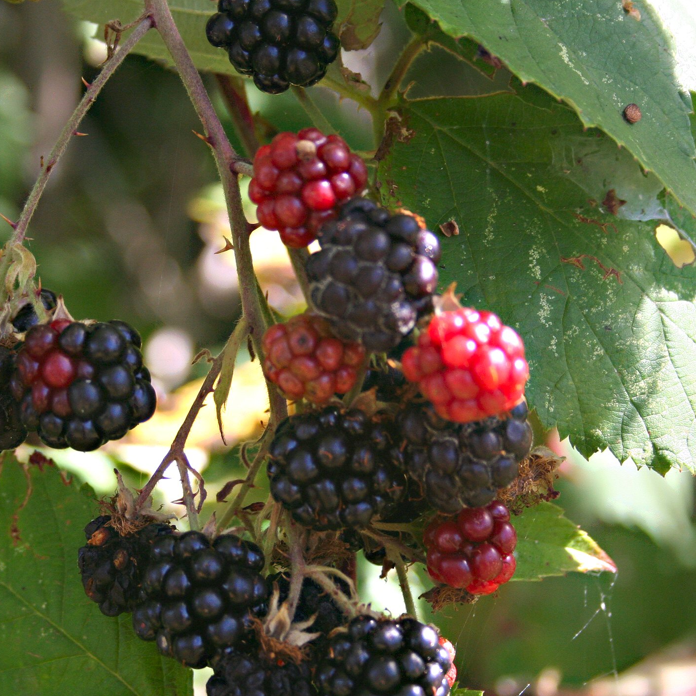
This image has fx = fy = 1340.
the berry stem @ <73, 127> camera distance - 22 cm
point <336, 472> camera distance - 19 cm
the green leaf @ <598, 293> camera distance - 23 cm
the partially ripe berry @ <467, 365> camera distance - 19 cm
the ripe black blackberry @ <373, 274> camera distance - 19 cm
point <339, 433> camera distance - 20 cm
